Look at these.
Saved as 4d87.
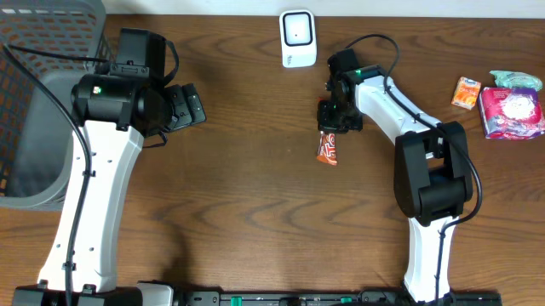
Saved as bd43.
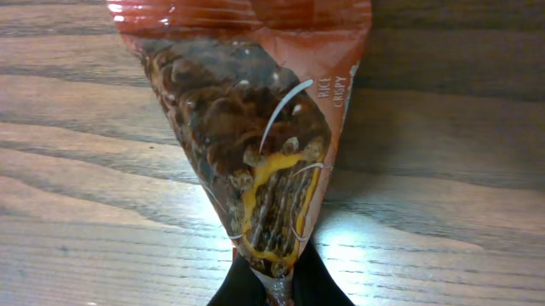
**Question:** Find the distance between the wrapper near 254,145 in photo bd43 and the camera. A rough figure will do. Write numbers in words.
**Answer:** Six centimetres

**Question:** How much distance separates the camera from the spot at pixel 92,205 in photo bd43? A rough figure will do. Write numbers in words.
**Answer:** Eleven centimetres

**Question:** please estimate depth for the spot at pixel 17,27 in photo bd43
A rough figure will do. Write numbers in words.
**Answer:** Eight centimetres

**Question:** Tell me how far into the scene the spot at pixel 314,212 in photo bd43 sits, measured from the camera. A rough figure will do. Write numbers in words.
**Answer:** Seven centimetres

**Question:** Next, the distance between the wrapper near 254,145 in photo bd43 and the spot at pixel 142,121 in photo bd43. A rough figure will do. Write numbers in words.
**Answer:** Five centimetres

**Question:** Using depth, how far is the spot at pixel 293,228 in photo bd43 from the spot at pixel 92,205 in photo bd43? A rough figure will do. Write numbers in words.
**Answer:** Nine centimetres

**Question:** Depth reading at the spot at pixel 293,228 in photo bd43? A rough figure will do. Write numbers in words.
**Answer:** Seven centimetres

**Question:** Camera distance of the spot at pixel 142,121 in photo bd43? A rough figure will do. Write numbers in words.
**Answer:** Nine centimetres

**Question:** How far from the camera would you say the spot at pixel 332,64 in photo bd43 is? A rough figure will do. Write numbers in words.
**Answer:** Six centimetres

